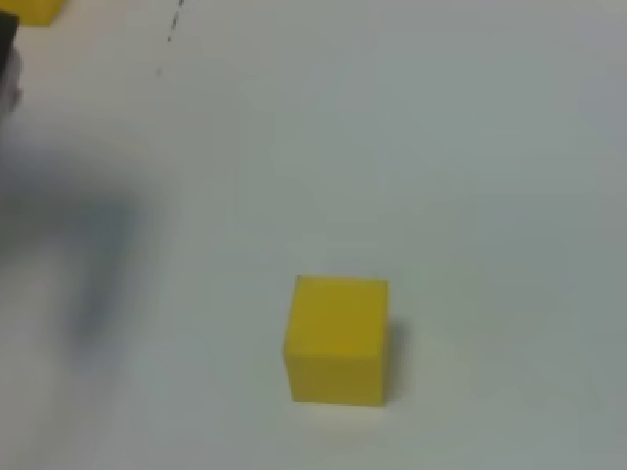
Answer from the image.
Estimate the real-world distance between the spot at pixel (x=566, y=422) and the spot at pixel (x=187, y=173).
Approx. 9.1 inches
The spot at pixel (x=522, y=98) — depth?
Approx. 20.8 inches
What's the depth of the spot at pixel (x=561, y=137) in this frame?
Approx. 19.9 inches
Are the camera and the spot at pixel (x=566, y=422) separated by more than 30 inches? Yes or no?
No
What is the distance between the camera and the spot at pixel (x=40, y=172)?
Approx. 20.0 inches
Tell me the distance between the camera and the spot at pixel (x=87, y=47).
Approx. 22.7 inches
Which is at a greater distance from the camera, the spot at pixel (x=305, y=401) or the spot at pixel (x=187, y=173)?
The spot at pixel (x=187, y=173)
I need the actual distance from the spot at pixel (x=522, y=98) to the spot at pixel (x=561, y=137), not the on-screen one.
Approx. 1.4 inches
